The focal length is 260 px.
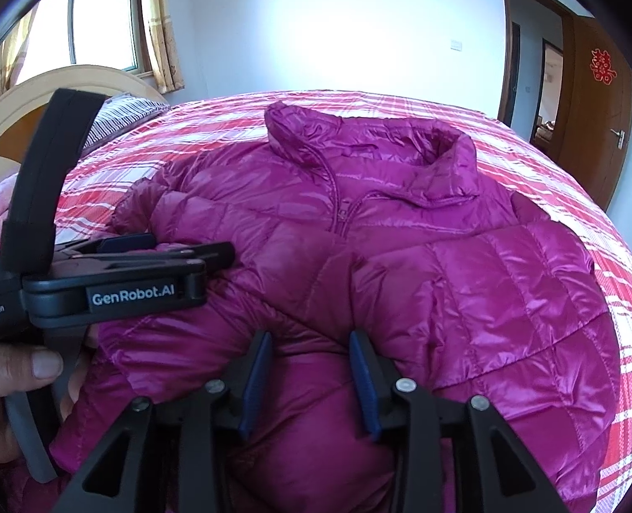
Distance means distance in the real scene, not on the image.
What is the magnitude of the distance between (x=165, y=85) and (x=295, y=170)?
1.794 m

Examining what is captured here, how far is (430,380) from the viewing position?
0.313 feet

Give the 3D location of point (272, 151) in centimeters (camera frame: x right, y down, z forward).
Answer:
(-4.1, -10.3, 23.4)

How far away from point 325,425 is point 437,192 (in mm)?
165

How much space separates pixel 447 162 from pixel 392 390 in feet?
0.595

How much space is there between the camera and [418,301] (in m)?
0.114

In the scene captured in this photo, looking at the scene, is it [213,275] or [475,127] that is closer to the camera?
[213,275]

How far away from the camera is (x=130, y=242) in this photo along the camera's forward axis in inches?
6.78

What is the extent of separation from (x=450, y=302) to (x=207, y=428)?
0.120 m

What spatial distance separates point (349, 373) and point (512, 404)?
0.083 m

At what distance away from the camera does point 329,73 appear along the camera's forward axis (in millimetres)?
1497

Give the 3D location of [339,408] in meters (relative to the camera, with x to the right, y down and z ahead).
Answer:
(0.010, 0.059, 0.088)

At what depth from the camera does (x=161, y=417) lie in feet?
0.185

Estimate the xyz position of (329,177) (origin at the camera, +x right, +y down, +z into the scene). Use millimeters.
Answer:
(12, -68, 213)

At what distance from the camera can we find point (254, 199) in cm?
19.8

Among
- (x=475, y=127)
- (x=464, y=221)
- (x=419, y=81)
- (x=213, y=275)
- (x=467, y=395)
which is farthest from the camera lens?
(x=419, y=81)

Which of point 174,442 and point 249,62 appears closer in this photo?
point 174,442

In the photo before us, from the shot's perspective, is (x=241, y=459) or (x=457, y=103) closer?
(x=241, y=459)

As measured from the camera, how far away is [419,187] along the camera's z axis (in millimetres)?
185

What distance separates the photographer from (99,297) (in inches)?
2.31

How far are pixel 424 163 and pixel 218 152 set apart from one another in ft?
0.714

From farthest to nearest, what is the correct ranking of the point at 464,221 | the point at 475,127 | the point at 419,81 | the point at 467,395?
1. the point at 419,81
2. the point at 475,127
3. the point at 464,221
4. the point at 467,395

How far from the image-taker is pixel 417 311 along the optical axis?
11.0cm
